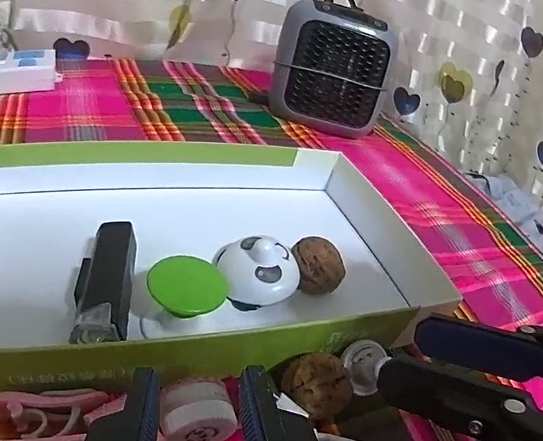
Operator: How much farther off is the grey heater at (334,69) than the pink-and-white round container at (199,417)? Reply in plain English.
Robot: It's 27.5 centimeters deeper.
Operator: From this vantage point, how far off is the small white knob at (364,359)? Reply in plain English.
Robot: Looks like 18.6 centimeters.
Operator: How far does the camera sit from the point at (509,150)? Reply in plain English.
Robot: The camera is 87.4 centimeters from the point at (509,150).
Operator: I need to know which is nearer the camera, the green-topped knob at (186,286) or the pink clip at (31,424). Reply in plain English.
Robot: The nearer one is the pink clip.
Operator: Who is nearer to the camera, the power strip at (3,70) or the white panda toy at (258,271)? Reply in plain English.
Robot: The white panda toy is in front.
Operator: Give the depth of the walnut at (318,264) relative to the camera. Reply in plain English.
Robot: Roughly 22.3 centimeters.
